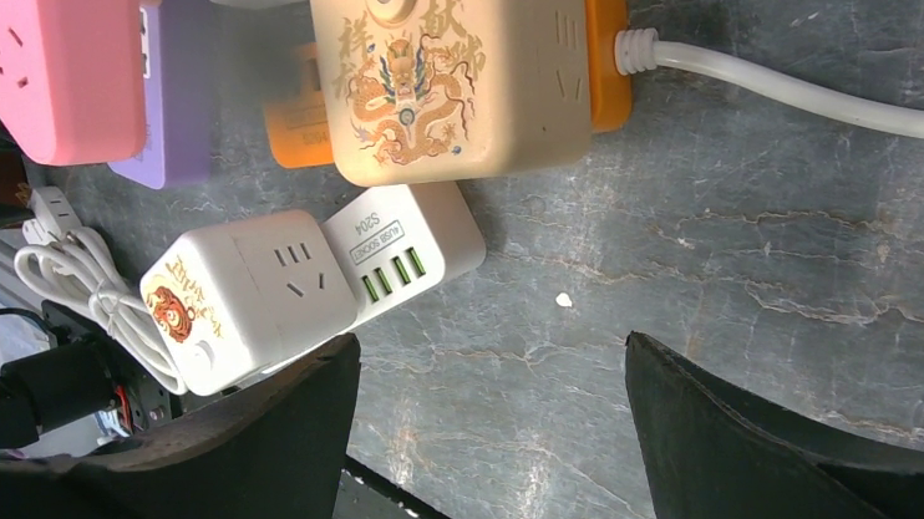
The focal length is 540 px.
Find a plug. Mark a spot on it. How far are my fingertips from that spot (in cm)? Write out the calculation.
Where the fingertips would meet: at (492, 345), depth ≈ 14.9 cm
Plug: at (244, 288), depth ≈ 19.9 cm
Ahead = object depth − fingertip depth = 19.9 − 14.9 = 5.0 cm
Right of the fingertips ≈ -9.2 cm
Down from the fingertips ≈ -1.5 cm
Straight-line distance = √(ahead² + right² + down²) = √(5.0² + (-9.2)² + (-1.5)²) = 10.6 cm
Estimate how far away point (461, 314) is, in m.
0.26
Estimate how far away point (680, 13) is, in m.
0.17
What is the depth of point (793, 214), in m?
0.17
